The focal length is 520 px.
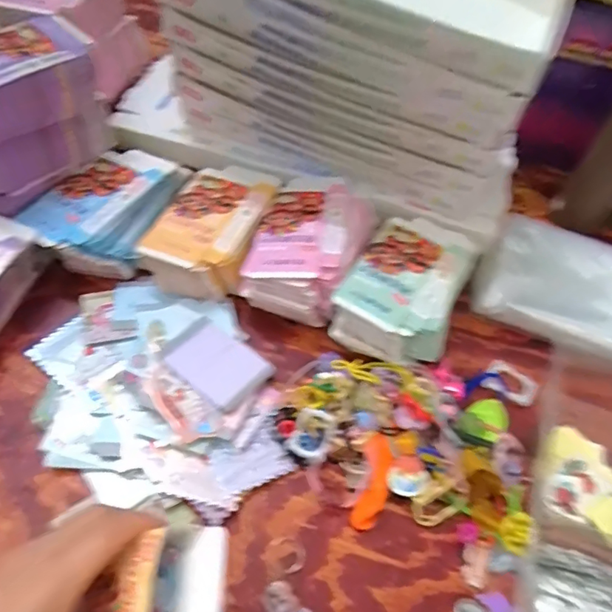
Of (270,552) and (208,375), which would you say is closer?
(270,552)

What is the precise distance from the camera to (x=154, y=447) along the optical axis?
42.5 centimetres

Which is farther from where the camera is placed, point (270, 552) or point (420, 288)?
point (420, 288)

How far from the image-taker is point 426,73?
0.430 m

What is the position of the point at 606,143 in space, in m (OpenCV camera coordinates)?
(0.311, -0.169, 0.541)

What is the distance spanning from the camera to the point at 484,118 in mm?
445

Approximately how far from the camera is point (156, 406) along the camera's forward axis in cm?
43.6

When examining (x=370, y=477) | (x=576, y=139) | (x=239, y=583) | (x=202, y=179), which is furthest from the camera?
(x=576, y=139)

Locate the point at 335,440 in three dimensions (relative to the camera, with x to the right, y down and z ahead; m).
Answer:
(0.025, 0.113, 0.440)

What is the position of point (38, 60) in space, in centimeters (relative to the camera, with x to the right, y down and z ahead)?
(-23.7, -21.8, 46.4)

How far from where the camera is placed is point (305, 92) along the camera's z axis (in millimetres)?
502

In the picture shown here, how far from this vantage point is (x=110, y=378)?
457mm

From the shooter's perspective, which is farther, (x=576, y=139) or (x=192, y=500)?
(x=576, y=139)

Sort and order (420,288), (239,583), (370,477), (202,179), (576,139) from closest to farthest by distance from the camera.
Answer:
(239,583) → (370,477) → (420,288) → (202,179) → (576,139)

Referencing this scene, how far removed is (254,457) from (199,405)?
6.3 cm

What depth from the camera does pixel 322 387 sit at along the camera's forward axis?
46.3 centimetres

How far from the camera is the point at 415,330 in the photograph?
0.463m

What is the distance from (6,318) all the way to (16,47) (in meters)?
0.249

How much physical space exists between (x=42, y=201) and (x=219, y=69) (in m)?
0.221

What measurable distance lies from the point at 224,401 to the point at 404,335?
16.7 centimetres

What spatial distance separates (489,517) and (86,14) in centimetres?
62.3

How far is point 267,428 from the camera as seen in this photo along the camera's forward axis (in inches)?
17.75

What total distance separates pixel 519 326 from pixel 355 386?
7.71 inches
